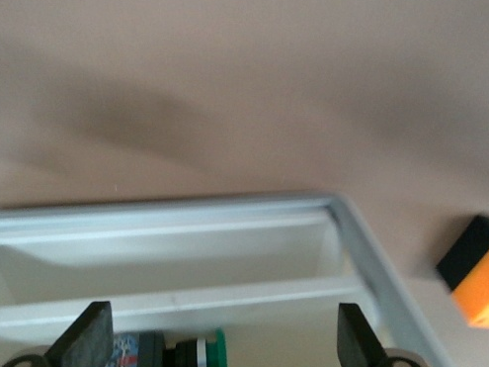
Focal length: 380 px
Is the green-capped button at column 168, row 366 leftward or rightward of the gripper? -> left
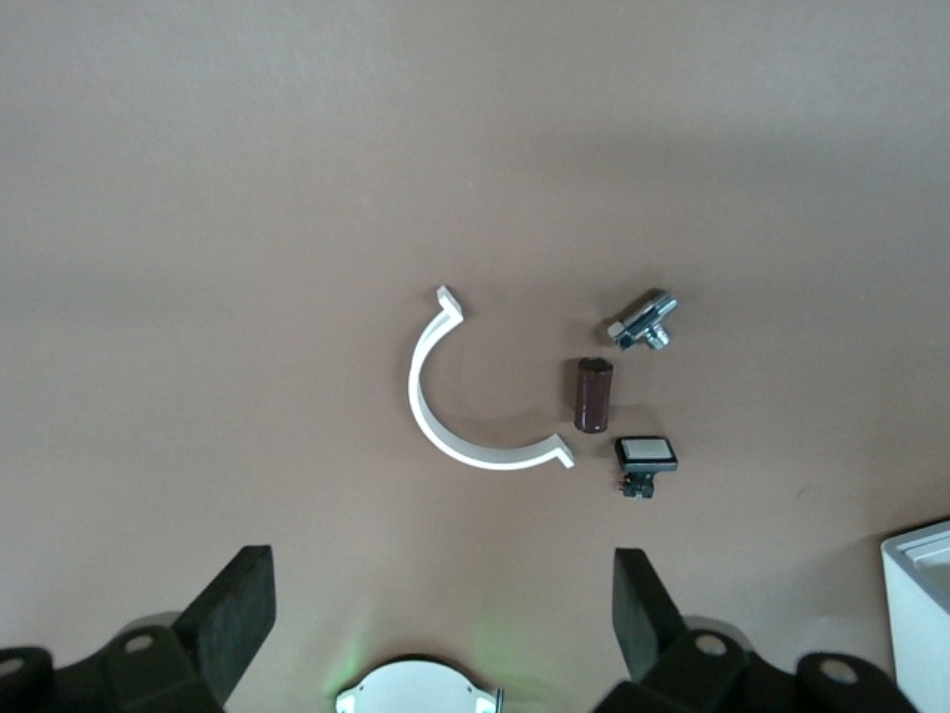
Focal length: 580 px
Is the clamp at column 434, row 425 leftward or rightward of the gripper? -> left
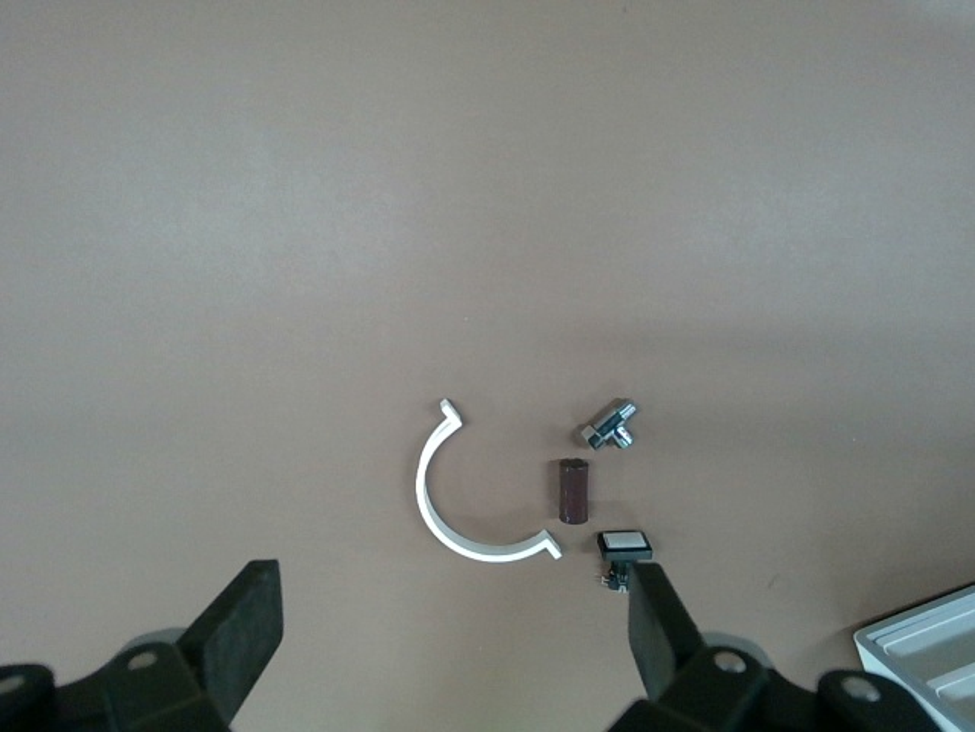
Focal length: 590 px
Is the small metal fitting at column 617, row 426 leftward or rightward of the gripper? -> right
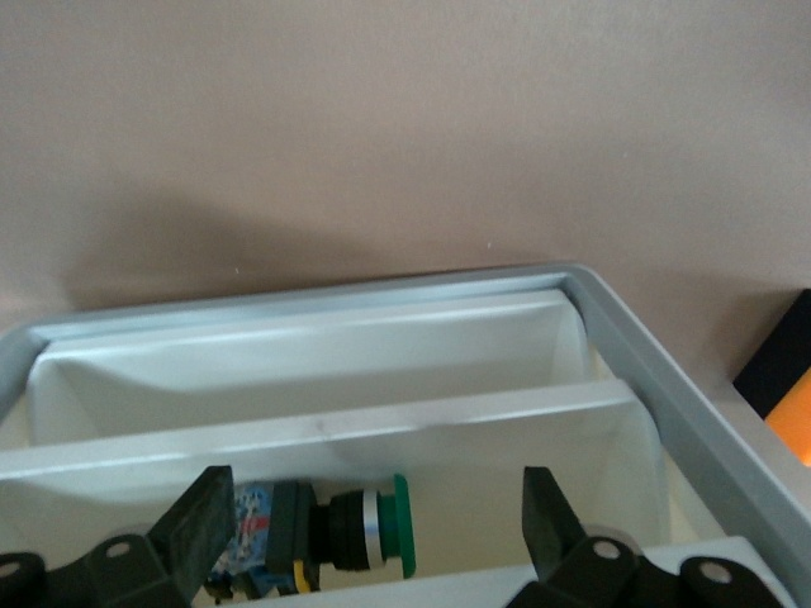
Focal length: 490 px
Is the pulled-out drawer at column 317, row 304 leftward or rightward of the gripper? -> left
